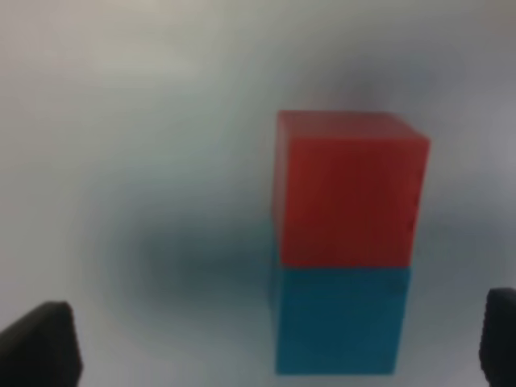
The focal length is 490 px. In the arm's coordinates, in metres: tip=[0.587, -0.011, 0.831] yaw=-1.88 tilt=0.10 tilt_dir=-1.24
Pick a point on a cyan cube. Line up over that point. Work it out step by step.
Cyan cube: pixel (337, 318)
Going straight down, the gripper lands at: (246, 212)
Gap right in the image ≈ 0.024 m
Gap up in the image ≈ -0.017 m
Image right, in the arm's axes = (cos(yaw), sin(yaw)) = (cos(-1.88), sin(-1.88)) = (-0.304, -0.953)
Image up, in the arm's axes = (-sin(yaw), cos(yaw)) = (0.953, -0.304)
Move = gap right × image right + gap up × image up = 0.024 × (-0.304, -0.953) + (-0.017) × (0.953, -0.304) = (-0.023, -0.018) m
Target = tip + move = (0.587, -0.011) + (-0.023, -0.018) = (0.564, -0.029) m
Distance to move = √((-0.023)² + (-0.018)²) = 0.029 m
Lined up to begin with (within 0.02 m)? 0.029 ≥ 0.02, so no
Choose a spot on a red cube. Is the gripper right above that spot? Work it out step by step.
Red cube: pixel (350, 168)
Going straight down, the gripper lands at: (246, 212)
Gap right in the image ≈ 0.025 m
Gap up in the image ≈ 0.029 m
Image right, in the arm's axes = (cos(yaw), sin(yaw)) = (cos(-1.88), sin(-1.88)) = (-0.304, -0.953)
Image up, in the arm's axes = (-sin(yaw), cos(yaw)) = (0.953, -0.304)
Move = gap right × image right + gap up × image up = 0.025 × (-0.304, -0.953) + 0.029 × (0.953, -0.304) = (0.020, -0.033) m
Target = tip + move = (0.587, -0.011) + (0.020, -0.033) = (0.607, -0.044) m
Distance to move = √(0.020² + (-0.033)²) = 0.039 m
Lined up (within 0.02 m)? 0.039 ≥ 0.02, so no
